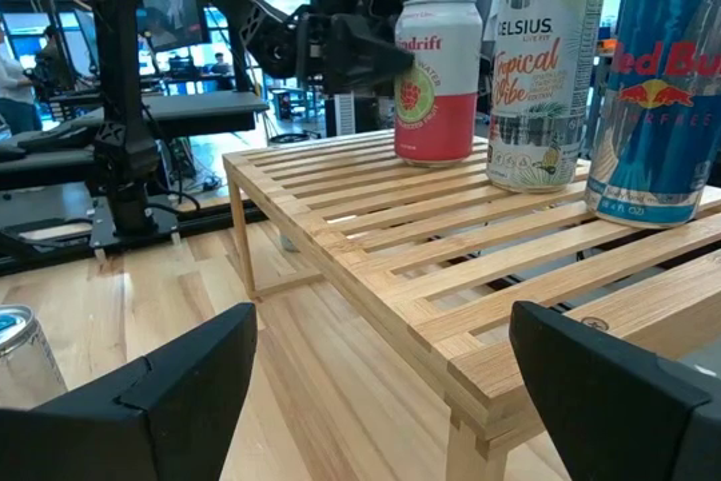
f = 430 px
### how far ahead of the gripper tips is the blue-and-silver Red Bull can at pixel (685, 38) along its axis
I'd say 106 millimetres.

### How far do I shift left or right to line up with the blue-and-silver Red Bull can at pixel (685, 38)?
134 millimetres to the right, more or less.

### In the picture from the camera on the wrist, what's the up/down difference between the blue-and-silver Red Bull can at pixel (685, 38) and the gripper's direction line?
Should be 74 millimetres up.

